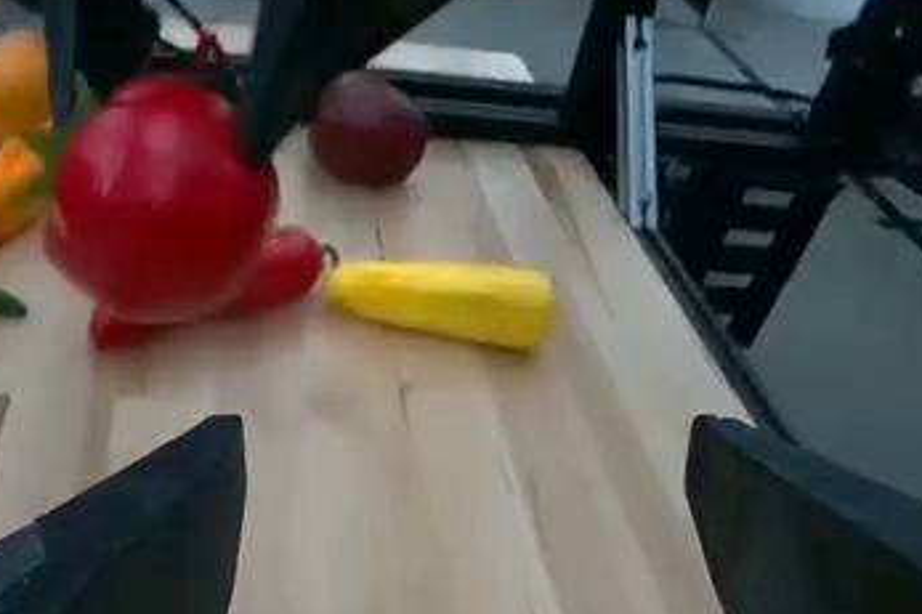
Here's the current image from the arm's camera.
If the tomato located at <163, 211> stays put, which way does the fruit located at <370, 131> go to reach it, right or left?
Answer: left
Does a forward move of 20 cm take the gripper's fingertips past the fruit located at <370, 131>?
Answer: No
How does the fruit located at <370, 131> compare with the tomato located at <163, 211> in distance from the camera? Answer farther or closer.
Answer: farther
